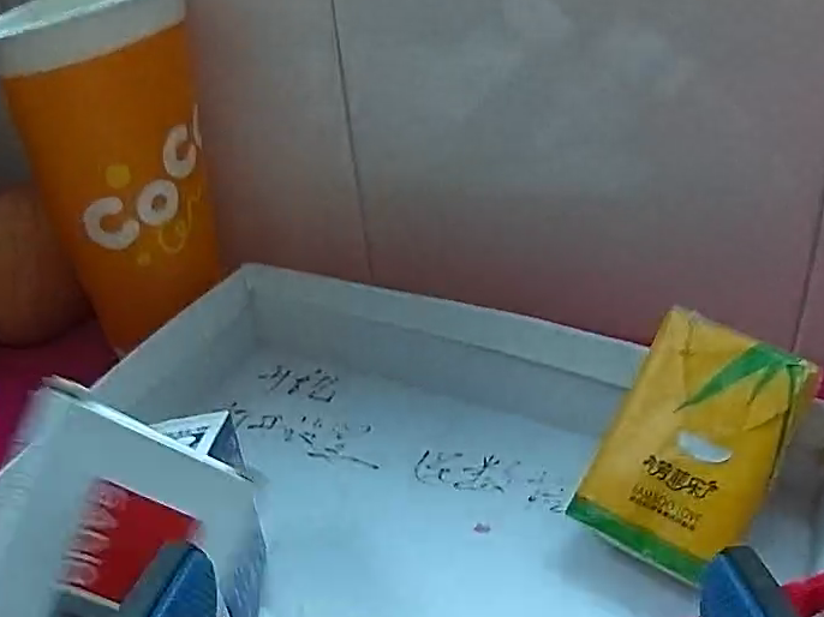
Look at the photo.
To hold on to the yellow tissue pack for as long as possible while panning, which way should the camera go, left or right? right
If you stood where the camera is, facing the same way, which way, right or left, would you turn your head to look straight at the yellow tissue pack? right
